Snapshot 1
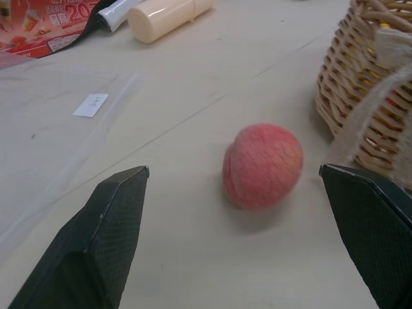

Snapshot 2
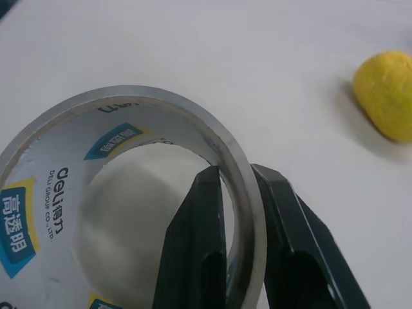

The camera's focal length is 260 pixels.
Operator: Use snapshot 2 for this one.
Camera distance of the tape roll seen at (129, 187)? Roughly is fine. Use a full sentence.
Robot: The picture puts the tape roll seen at (129, 187) at a depth of 13 centimetres.
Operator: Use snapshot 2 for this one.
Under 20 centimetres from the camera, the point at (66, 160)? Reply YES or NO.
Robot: YES
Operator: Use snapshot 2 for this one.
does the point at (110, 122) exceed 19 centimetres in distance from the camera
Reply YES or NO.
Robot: NO
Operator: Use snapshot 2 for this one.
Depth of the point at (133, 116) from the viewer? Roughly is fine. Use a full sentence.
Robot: Seen from the camera, the point at (133, 116) lies at a depth of 9 centimetres.
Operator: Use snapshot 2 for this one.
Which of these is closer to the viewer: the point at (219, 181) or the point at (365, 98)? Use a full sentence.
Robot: Comparing the point at (219, 181) with the point at (365, 98), the nearer to the camera is the point at (219, 181).
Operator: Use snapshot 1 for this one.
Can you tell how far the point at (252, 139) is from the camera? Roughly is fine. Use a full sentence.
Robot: The camera sees the point at (252, 139) at a depth of 18 centimetres.
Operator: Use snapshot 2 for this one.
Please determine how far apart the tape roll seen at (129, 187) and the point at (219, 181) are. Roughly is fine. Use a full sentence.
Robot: Measured point to point, the tape roll seen at (129, 187) and the point at (219, 181) are 7 centimetres apart.
